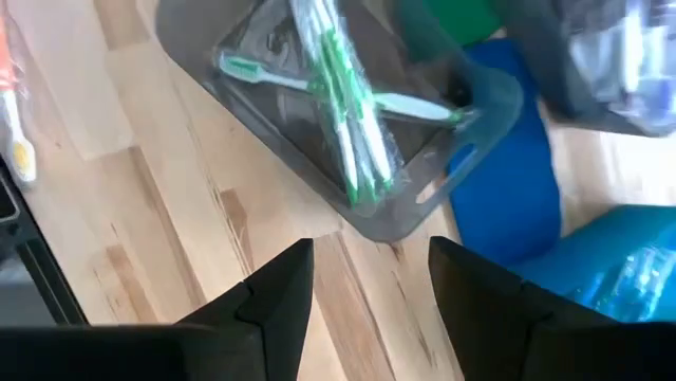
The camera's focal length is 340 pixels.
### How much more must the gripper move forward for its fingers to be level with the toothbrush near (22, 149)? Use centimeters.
The approach-axis offset between the TCP and the toothbrush near (22, 149) is 15.1 cm.

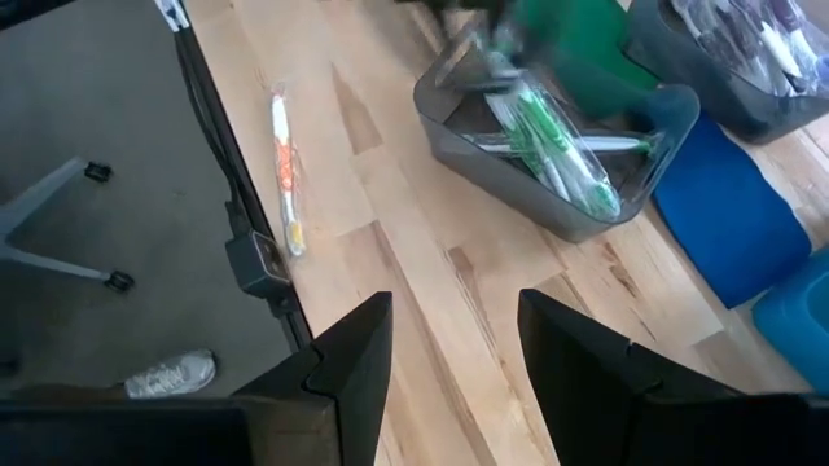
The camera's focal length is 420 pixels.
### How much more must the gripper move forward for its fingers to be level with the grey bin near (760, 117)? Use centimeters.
The approach-axis offset between the TCP and the grey bin near (760, 117) is 28.3 cm.

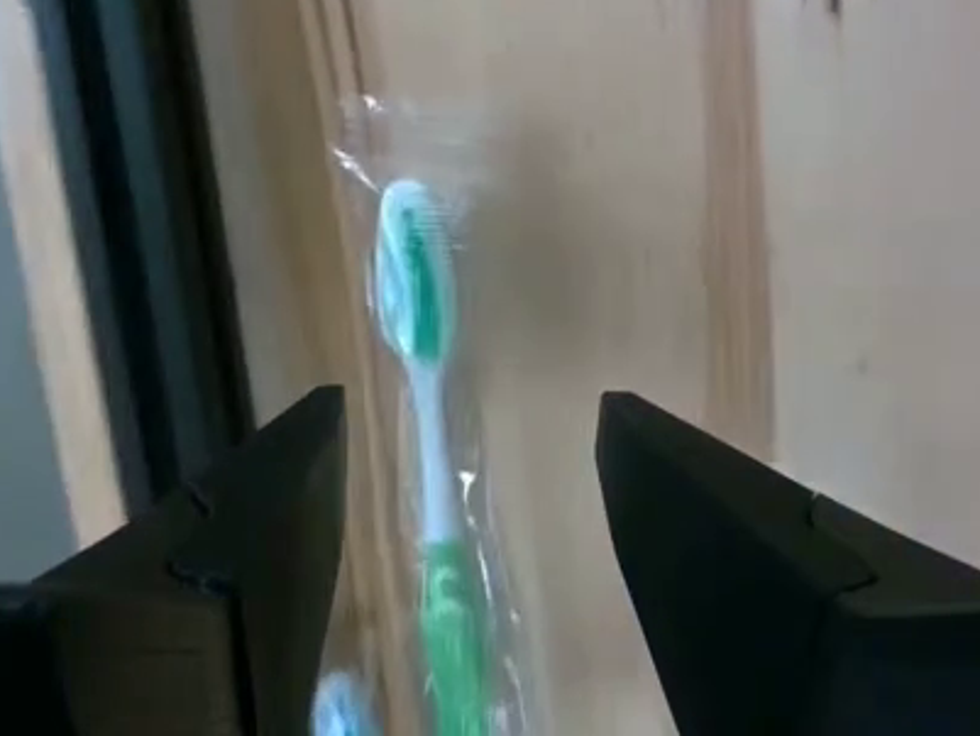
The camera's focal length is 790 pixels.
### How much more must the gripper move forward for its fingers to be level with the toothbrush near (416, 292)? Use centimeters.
The approach-axis offset between the TCP and the toothbrush near (416, 292) is 3.5 cm.

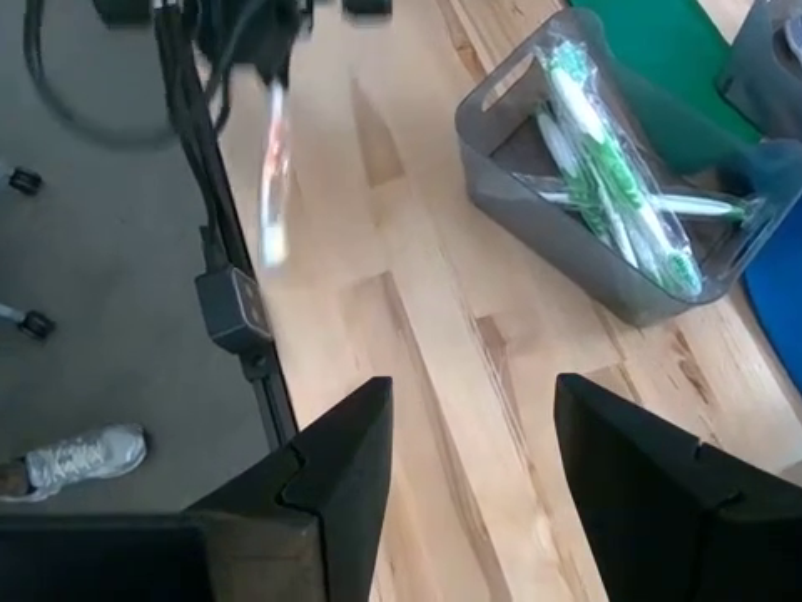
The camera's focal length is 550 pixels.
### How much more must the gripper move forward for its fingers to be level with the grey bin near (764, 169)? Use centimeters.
The approach-axis offset between the TCP and the grey bin near (764, 169) is 27.5 cm.

